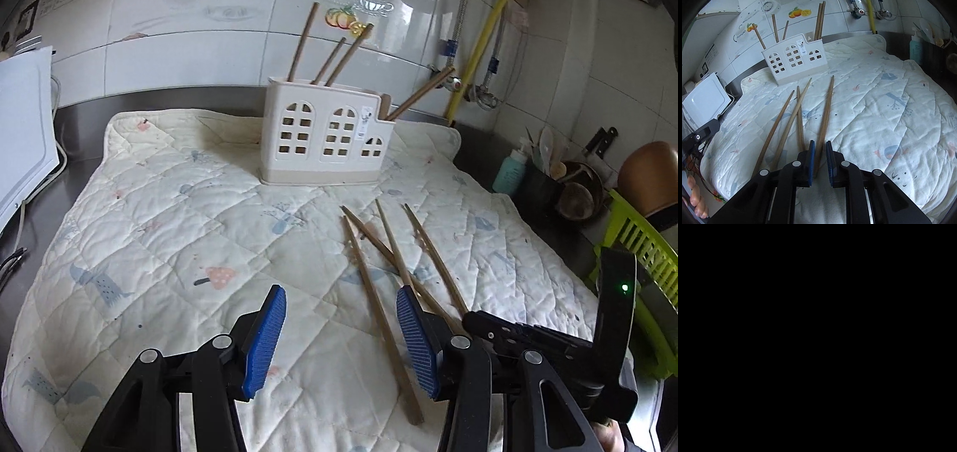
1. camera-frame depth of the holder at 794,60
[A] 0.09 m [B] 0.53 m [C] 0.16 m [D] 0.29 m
D
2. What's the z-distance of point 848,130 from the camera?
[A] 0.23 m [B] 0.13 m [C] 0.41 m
B
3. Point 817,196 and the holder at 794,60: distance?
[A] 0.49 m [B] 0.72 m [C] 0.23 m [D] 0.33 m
D
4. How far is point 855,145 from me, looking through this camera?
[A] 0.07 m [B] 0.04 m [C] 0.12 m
C
